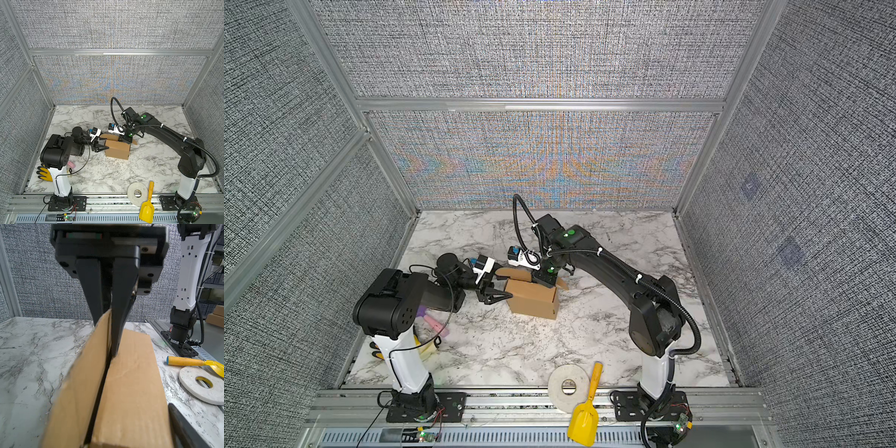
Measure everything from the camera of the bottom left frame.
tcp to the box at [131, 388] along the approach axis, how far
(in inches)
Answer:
approximately 0.2 inches
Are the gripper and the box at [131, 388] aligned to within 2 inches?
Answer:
yes
